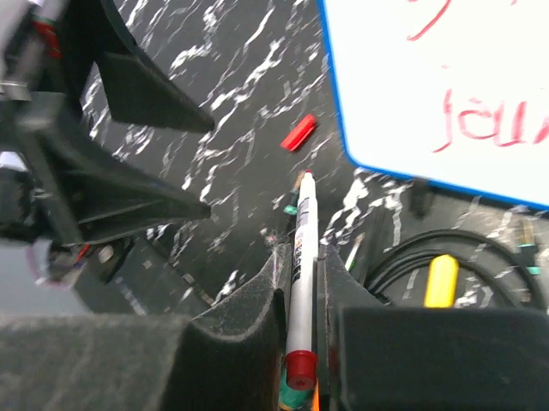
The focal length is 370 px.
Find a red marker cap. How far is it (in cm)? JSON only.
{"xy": [304, 128], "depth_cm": 37.9}
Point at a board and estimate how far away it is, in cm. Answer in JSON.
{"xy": [511, 98], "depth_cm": 22.3}
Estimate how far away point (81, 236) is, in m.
0.22
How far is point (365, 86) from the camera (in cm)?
27.2
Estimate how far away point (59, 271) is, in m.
0.52
